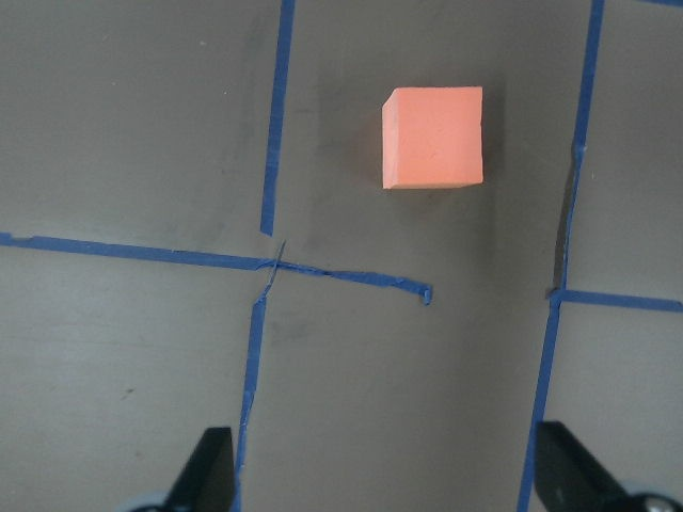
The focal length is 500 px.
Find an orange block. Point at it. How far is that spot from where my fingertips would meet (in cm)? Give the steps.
Where the fingertips would meet: at (380, 436), depth ≈ 16.0 cm
Orange block: at (430, 123), depth ≈ 32.4 cm
Forward = object depth - fingertip depth = 32.4 - 16.0 = 16.4 cm
Right of the fingertips ≈ 4.5 cm
Down from the fingertips ≈ -14.6 cm
Distance = sqrt(forward^2 + right^2 + down^2) = sqrt(16.4^2 + 4.5^2 + (-14.6)^2) = 22.4 cm
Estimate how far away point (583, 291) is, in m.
0.40
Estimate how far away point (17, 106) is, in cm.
36.2
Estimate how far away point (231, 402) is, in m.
0.40
